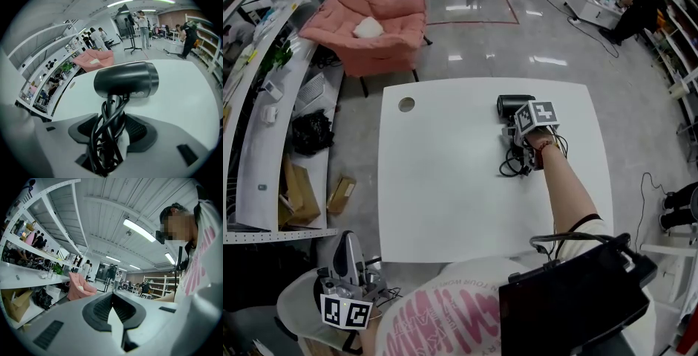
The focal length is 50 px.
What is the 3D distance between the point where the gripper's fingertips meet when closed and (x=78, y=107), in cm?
11.0

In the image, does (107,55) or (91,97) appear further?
(107,55)

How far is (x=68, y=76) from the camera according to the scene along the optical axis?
3.184 feet

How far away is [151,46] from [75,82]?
127.32 inches

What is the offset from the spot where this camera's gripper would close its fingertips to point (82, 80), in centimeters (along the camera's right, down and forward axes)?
(-13.7, -9.3, 13.0)

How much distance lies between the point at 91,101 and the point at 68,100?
146 mm

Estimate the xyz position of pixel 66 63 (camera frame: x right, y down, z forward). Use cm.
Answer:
(-104.6, -56.9, 91.0)

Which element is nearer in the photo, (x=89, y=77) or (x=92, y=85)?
(x=92, y=85)

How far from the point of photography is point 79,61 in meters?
0.873

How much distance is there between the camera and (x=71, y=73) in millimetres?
1021

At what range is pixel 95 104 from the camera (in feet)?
0.432

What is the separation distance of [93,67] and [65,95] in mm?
740

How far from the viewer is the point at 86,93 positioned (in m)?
0.171

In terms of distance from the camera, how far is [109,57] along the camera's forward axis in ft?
3.551

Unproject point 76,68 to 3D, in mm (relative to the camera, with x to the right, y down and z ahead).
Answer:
(-904, -503, 1127)

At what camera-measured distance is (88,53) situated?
111.3 cm

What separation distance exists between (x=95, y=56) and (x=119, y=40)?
13.759ft

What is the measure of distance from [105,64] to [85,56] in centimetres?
55.0

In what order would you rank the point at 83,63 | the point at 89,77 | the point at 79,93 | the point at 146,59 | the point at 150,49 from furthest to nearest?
the point at 150,49 → the point at 146,59 → the point at 83,63 → the point at 89,77 → the point at 79,93

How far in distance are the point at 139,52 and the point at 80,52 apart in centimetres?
223.4

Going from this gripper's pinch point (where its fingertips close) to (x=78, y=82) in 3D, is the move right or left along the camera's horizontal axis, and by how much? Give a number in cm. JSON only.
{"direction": "left", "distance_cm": 16.2}

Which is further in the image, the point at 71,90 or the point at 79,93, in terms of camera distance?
the point at 71,90

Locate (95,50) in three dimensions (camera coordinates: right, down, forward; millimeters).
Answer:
(-429, -959, 1118)

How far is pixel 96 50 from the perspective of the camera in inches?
44.22

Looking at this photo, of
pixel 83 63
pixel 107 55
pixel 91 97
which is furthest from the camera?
pixel 107 55

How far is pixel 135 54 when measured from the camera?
169.2 cm
